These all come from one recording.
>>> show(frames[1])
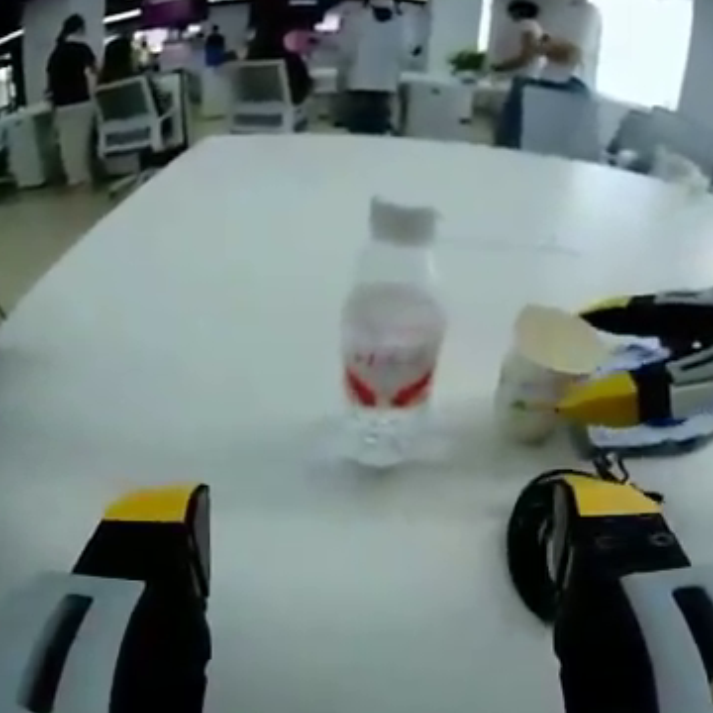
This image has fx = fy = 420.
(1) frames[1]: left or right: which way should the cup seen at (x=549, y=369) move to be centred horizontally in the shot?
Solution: left
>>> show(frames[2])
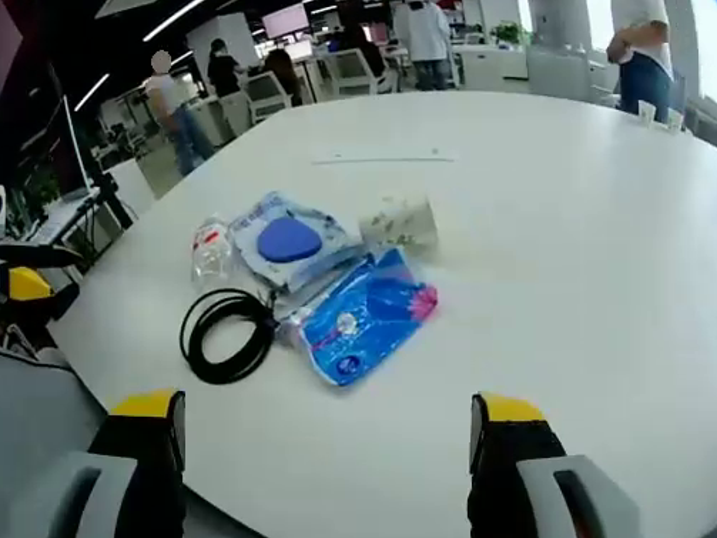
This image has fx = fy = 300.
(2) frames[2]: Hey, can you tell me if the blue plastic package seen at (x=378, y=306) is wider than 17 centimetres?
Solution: No.
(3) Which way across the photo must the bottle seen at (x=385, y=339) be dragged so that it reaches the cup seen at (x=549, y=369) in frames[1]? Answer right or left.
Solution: right
